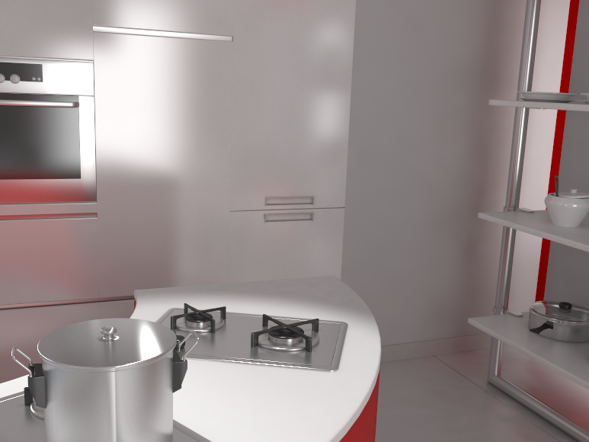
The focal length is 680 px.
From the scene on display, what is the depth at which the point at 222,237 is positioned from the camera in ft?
10.5

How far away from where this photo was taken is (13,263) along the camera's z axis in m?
2.90

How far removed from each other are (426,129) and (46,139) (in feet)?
6.05

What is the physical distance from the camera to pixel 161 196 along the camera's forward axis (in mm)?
3069

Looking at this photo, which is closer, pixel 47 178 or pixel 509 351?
pixel 47 178

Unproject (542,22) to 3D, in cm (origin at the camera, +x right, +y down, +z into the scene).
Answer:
(134, -107, 363)

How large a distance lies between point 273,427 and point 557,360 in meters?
1.92

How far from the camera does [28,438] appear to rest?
1.08m

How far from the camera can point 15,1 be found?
107 inches

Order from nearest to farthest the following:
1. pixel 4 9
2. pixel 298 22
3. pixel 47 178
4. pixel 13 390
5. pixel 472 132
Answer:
pixel 13 390 → pixel 4 9 → pixel 47 178 → pixel 298 22 → pixel 472 132

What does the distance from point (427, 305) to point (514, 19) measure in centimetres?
160

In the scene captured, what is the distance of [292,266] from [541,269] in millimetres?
1576

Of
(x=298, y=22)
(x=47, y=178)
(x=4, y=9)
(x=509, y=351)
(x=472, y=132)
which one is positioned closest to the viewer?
(x=4, y=9)

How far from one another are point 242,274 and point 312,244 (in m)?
0.39

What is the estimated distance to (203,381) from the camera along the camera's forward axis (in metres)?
1.31

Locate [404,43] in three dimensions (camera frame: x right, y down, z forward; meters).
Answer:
(0.55, -0.89, 3.36)

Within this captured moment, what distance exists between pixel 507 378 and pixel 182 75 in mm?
2238

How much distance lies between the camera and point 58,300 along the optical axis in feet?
9.83

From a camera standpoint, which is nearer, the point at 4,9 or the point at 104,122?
the point at 4,9

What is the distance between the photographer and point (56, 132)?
286cm

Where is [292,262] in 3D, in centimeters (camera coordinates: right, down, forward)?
(-1, 21, 337)

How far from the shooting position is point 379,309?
11.9 feet

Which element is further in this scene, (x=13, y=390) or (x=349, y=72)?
(x=349, y=72)
